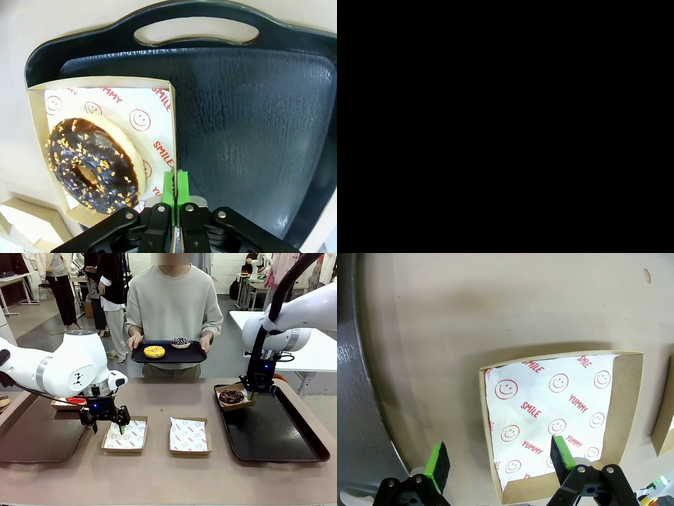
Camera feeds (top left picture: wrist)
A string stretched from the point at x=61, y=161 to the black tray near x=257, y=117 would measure 0.166 m.
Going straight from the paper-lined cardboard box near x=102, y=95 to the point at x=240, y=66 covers 0.103 m.
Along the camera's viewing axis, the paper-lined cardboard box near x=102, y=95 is 0.144 m out.
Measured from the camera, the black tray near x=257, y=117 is 0.159 m away.
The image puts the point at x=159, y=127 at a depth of 0.145 m.
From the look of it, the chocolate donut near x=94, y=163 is 0.144 m from the camera.
